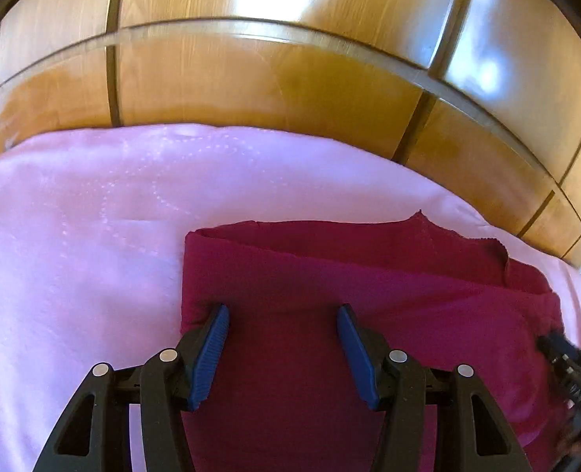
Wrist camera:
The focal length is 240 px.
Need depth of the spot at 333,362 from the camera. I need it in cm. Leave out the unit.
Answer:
10.5
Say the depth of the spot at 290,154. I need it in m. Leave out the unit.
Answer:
0.229
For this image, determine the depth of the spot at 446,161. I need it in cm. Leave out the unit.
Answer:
27.9
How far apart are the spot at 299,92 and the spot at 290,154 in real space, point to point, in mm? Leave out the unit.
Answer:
83
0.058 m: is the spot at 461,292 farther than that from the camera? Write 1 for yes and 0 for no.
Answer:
1
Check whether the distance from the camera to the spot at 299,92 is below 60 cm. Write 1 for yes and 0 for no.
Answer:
1
